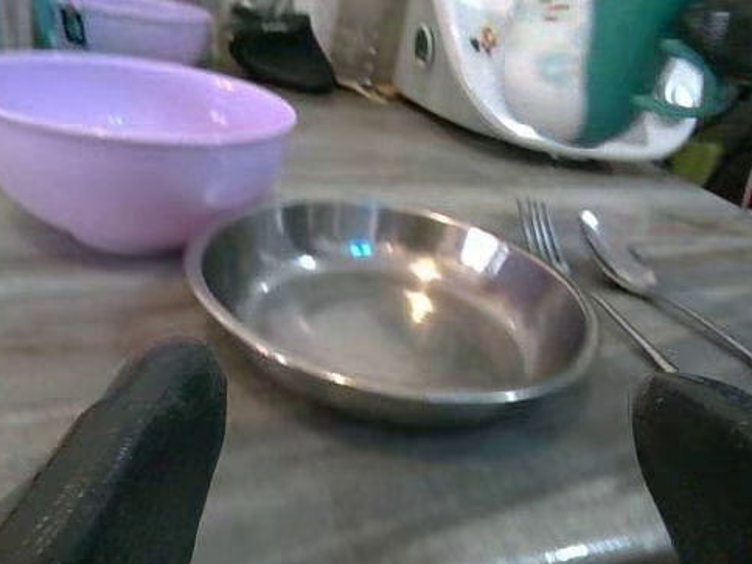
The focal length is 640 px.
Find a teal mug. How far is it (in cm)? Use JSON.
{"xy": [589, 44], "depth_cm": 26.0}
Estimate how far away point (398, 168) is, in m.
0.487
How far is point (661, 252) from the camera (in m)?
0.436
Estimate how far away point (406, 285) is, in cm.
29.7
